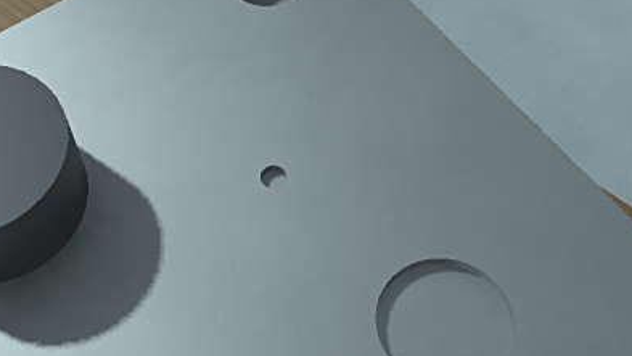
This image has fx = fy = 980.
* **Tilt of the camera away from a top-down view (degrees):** 29 degrees
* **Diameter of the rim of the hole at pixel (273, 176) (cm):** 0.8 cm
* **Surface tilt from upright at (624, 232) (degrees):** 90 degrees
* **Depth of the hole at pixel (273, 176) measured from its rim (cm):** 0.3 cm
